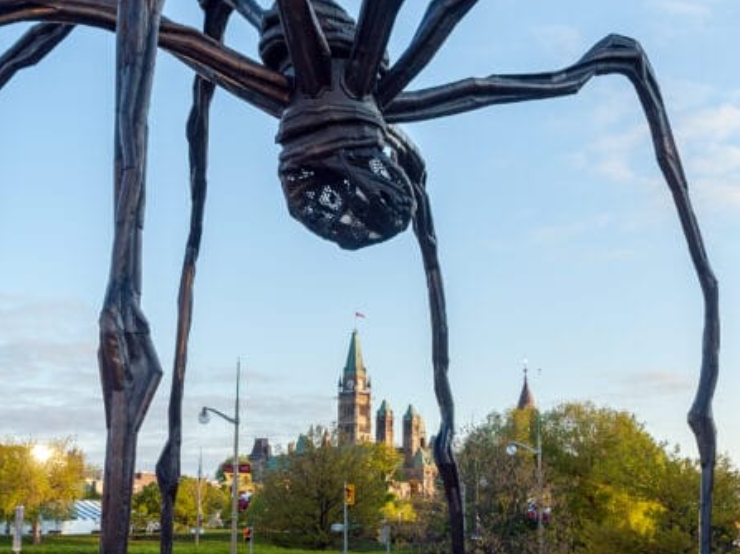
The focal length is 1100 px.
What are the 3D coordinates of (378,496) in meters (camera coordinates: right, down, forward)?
(0.33, 8.99, 44.47)

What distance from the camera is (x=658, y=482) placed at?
35.5m

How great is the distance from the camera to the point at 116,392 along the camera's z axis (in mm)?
3182

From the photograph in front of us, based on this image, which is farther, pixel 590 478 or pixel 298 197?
pixel 590 478

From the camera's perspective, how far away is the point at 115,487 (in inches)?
120

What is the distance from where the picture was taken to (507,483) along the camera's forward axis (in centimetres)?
4084

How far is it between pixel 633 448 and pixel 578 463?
10.9 ft

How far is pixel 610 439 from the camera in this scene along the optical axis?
1864 inches

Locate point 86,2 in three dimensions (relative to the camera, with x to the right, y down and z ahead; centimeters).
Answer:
(-126, -121, 492)

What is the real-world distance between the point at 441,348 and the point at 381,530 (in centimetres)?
4612

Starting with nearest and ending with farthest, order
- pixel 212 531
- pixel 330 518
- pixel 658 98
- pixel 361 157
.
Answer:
pixel 361 157 < pixel 658 98 < pixel 330 518 < pixel 212 531

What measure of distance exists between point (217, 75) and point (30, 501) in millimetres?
58129

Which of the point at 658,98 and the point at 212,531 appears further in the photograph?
the point at 212,531

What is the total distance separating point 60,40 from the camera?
240 inches

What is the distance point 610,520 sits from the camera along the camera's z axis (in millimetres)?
35702

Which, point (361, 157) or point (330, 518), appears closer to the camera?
point (361, 157)

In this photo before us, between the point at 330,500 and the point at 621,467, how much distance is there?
11.3 meters

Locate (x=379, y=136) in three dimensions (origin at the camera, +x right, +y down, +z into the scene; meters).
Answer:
(0.05, -0.74, 5.85)

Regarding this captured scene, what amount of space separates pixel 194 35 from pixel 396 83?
111 cm

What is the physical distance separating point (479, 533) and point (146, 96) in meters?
37.9

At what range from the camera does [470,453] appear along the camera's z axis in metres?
43.3

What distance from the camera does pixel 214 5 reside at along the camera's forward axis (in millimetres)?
7204

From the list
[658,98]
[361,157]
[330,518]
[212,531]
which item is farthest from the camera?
[212,531]
